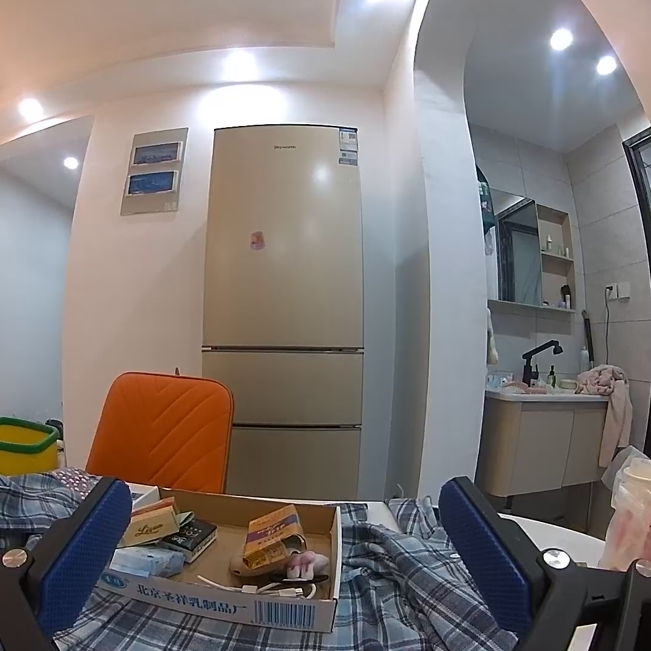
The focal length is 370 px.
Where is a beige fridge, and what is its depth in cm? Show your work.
Pixel: (284, 251)
Opposite edges: (204, 312), (362, 312)
Apparent size = 362 - 204 = 158 px
Real size ≈ 50.5 cm
Distance = focal length · real size / apparent size = 370 · 50.5 / 158 = 118.3 cm
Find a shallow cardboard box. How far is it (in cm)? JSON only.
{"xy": [231, 512], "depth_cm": 44.0}
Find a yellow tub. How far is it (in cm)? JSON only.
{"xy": [13, 447], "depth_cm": 42.8}
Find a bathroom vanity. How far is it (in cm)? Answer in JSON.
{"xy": [539, 442], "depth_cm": 121.2}
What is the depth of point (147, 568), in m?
0.268
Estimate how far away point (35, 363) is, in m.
2.805
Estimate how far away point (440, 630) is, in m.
0.221
